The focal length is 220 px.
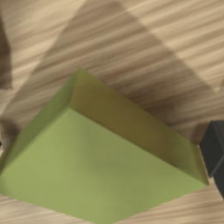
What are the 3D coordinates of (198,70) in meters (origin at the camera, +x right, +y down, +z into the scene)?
(0.035, -0.017, 0.084)

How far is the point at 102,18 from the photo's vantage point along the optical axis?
0.072 m

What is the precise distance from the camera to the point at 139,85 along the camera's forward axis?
91 millimetres

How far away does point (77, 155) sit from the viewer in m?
0.090

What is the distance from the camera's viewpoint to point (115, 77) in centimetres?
8.9

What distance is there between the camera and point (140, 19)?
0.232 ft

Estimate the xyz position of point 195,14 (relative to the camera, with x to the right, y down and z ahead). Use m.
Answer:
(0.028, -0.033, 0.068)

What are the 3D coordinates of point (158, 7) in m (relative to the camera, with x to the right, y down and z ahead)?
(0.015, -0.034, 0.068)

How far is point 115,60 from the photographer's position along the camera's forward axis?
83mm

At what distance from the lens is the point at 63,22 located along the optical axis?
7.4 cm

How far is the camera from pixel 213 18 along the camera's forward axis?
0.226ft

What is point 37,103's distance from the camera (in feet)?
0.336

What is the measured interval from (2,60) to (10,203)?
0.471ft
